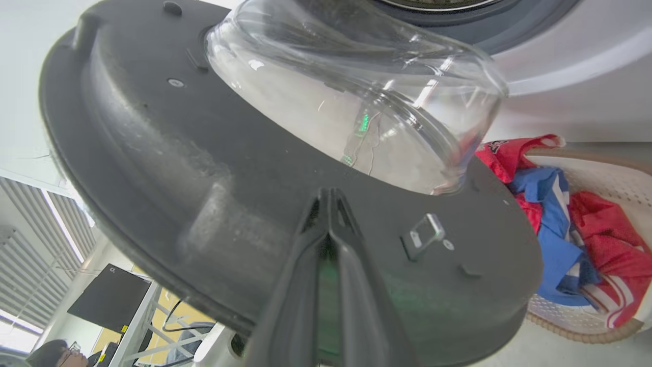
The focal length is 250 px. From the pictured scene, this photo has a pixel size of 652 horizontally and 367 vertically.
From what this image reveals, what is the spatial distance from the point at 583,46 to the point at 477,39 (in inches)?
4.49

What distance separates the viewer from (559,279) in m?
0.36

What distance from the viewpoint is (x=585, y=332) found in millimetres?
284

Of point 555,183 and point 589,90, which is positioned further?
point 555,183

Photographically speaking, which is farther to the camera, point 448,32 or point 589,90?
point 448,32

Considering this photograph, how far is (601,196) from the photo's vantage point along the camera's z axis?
1.259 ft

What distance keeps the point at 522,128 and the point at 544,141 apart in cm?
6.3

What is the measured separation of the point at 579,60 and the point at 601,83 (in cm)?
4.0

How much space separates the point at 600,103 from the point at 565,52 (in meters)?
0.10

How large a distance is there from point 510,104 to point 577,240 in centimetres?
24.1

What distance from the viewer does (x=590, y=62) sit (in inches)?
10.67

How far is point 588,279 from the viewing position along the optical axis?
1.195ft

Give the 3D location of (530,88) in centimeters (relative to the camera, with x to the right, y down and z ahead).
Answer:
(29.3, -13.1, 34.7)

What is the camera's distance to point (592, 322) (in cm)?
31.3

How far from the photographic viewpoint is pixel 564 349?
38.9 centimetres

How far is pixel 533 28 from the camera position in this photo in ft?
0.88

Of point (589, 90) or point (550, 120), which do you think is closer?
point (589, 90)

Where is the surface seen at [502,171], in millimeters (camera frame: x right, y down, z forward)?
(305, -17, 424)

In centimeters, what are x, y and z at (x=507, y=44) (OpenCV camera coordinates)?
(22.8, -17.1, 30.5)

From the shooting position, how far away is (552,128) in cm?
42.1

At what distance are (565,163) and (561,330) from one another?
0.798 feet
